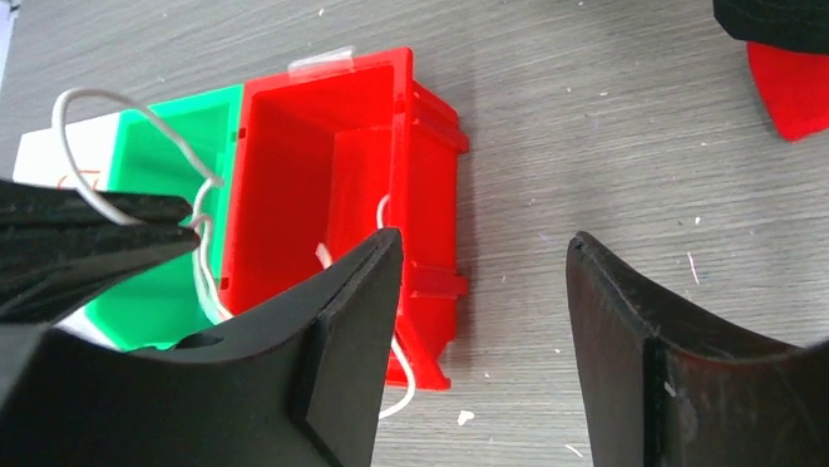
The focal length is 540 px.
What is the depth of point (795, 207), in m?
0.267
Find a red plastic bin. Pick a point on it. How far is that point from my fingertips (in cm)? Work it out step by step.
Where the fingertips would meet: pixel (480, 243), depth ≈ 14.9 cm
Red plastic bin: pixel (351, 138), depth ≈ 38.6 cm
Ahead = object depth - fingertip depth = 38.6 - 14.9 = 23.7 cm
Right of the fingertips ≈ -9.6 cm
Down from the fingertips ≈ -4.6 cm
Total distance = sqrt(ahead^2 + right^2 + down^2) = sqrt(23.7^2 + (-9.6)^2 + (-4.6)^2) = 26.0 cm
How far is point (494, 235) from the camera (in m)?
0.330
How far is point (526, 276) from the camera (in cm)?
31.6
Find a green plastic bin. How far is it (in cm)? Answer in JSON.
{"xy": [144, 311], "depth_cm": 37.4}
